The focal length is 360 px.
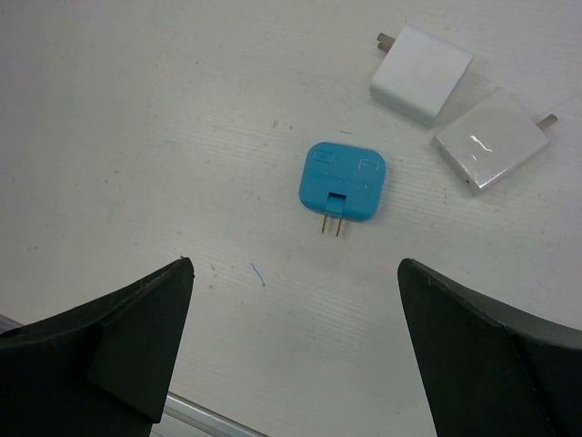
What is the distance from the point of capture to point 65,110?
1.230 ft

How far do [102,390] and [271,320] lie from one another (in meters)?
0.239

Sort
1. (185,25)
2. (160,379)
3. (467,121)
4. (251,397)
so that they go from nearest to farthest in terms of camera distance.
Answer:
(160,379) → (467,121) → (251,397) → (185,25)

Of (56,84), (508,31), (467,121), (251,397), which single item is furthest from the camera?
(56,84)

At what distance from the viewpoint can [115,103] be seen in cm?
35.9

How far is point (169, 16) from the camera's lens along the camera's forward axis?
346 millimetres

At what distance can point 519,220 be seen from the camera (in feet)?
0.883

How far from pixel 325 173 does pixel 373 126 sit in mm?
58

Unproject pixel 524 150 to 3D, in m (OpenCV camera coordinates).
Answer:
(0.156, -0.051, 0.244)

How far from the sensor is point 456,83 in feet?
0.834

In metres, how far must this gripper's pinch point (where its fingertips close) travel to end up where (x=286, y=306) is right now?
0.171

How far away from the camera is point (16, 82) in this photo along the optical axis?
1.286 ft

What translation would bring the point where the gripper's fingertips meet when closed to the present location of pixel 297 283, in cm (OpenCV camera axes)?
(0.1, 3.3, 16.1)

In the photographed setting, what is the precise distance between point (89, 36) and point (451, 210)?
0.396 meters

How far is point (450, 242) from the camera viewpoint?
0.921ft

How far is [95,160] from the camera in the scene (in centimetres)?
36.4

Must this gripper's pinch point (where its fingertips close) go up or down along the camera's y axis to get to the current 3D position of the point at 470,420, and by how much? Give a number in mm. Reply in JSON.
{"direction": "down", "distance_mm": 31}

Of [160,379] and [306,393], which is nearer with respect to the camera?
[160,379]

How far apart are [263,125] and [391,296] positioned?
18.4 cm

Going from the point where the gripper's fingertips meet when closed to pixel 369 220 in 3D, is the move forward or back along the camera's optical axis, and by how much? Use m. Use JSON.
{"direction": "forward", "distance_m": 0.147}

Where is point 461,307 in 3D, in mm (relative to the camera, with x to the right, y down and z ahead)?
(42, 21, 92)

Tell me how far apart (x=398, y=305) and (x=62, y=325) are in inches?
9.96

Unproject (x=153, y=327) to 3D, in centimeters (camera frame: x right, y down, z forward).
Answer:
(-4.5, 3.2, 11.0)

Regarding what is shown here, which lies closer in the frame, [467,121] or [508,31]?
[467,121]

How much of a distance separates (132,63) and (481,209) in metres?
0.352

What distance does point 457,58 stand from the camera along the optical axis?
0.252 meters

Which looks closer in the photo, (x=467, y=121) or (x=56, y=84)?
(x=467, y=121)
